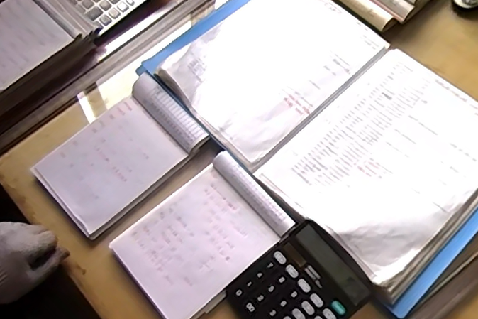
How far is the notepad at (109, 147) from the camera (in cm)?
62.0
